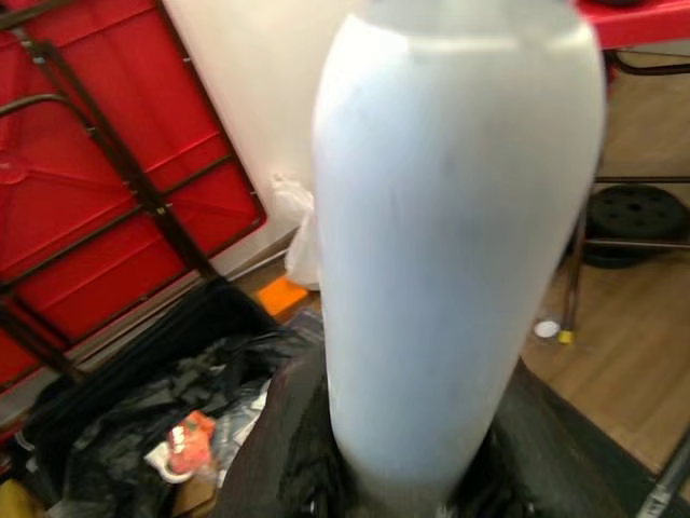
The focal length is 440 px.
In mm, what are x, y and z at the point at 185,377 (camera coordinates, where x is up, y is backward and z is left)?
(-234, -833, 307)

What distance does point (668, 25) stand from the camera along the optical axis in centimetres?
39.5

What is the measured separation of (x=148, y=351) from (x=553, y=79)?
3.037 ft

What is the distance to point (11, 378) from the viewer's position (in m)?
0.976

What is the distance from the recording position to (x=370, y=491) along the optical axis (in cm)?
6.7

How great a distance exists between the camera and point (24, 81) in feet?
2.578

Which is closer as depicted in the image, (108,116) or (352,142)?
(352,142)

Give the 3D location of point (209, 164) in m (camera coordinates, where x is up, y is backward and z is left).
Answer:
(0.216, -1.036, 0.325)

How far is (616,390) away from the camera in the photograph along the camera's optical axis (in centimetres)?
85.3

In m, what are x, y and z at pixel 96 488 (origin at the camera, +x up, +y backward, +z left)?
(-0.392, -0.731, 0.421)

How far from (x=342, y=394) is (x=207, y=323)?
90.5cm

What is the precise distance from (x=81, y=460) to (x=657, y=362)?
3.620ft

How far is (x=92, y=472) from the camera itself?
75.4 centimetres

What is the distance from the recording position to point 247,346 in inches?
32.71

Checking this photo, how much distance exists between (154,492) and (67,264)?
52.1 cm

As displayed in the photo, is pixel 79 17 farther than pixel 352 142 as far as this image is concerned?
Yes

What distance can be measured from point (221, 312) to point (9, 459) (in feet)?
2.020

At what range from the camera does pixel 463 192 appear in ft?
0.158

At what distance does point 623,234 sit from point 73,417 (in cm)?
118.7

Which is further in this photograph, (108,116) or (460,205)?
(108,116)

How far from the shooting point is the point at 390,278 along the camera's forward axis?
0.055 meters
